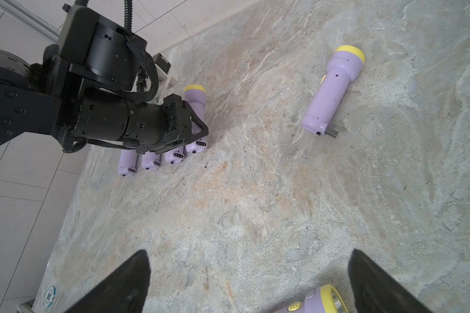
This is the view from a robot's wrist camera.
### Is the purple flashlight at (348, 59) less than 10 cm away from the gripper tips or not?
nope

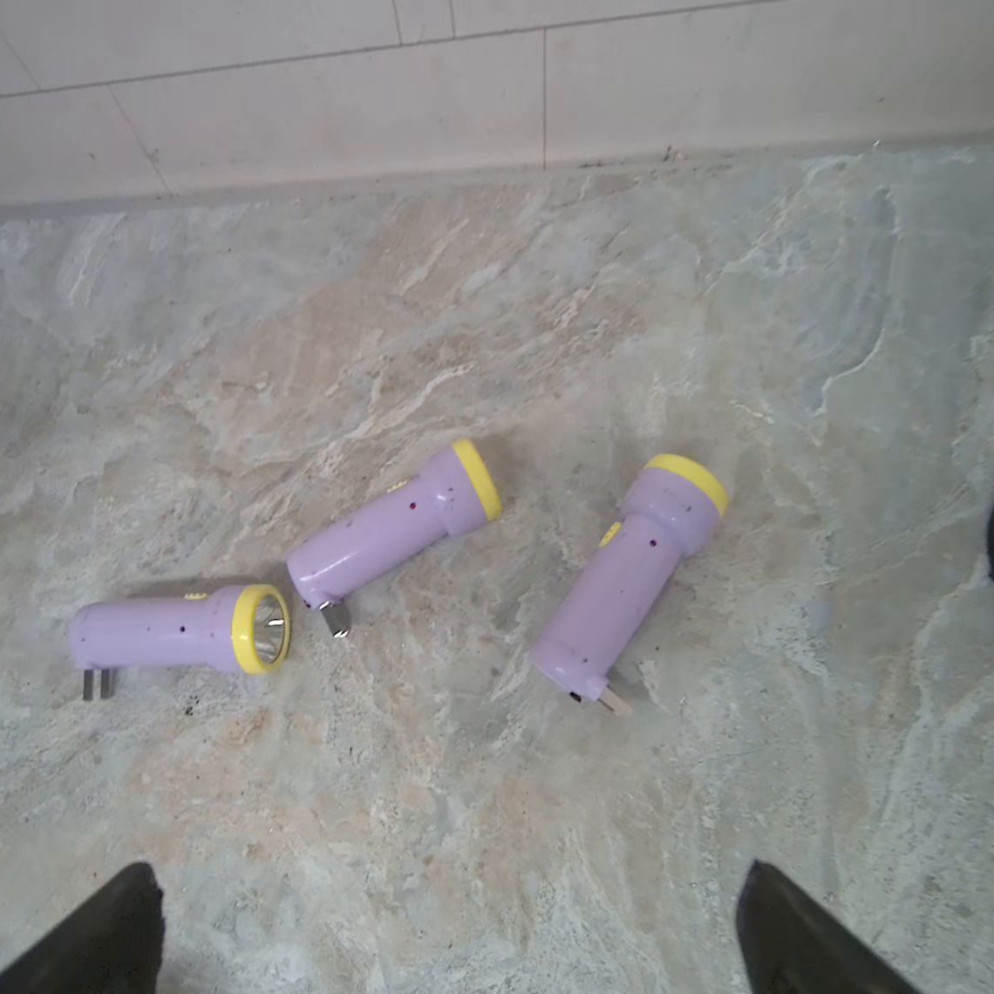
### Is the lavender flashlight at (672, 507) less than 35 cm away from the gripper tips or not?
yep

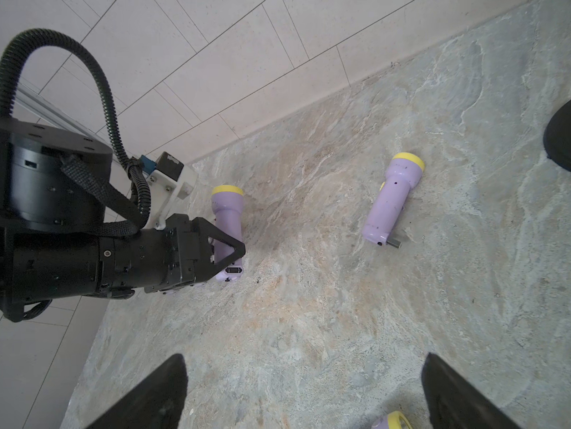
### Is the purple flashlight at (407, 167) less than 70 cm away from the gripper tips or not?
yep

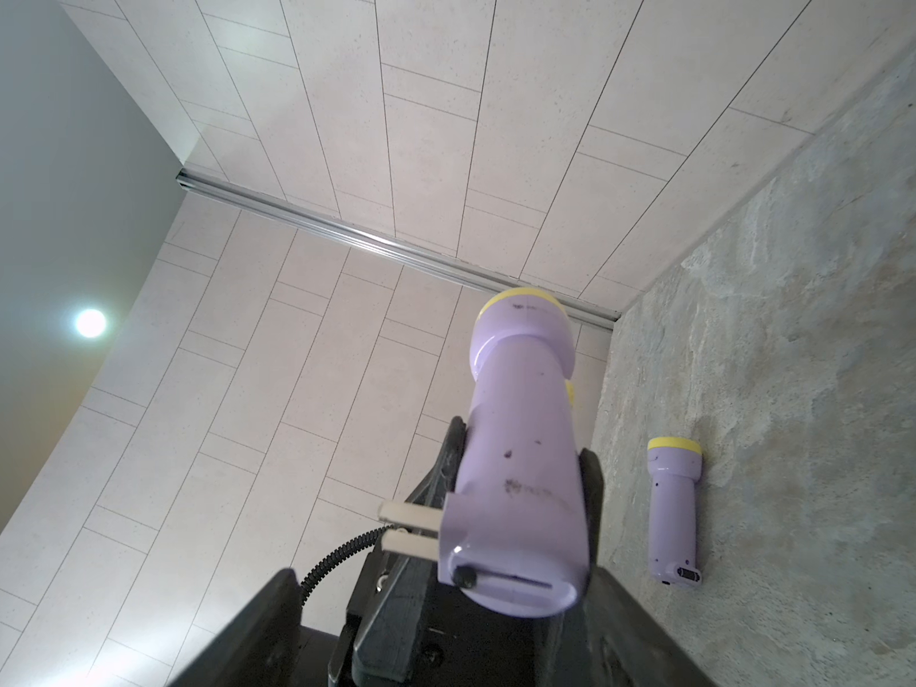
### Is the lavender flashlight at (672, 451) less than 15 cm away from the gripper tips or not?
nope

